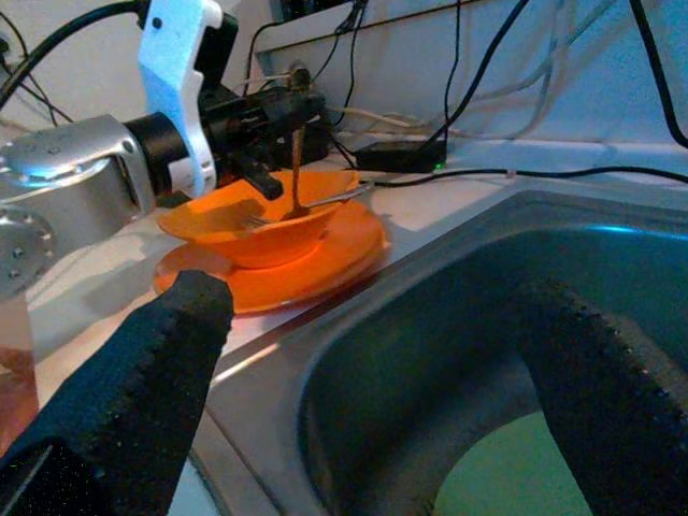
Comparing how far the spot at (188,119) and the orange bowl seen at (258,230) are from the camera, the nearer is the spot at (188,119).
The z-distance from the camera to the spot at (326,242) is 43.4 centimetres.
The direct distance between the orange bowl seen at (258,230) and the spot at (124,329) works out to 28.2 centimetres.
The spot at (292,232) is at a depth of 37.1 centimetres.
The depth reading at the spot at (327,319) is 32.5 centimetres.
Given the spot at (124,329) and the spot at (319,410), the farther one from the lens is the spot at (319,410).
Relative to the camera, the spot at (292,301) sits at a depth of 33.2 centimetres.
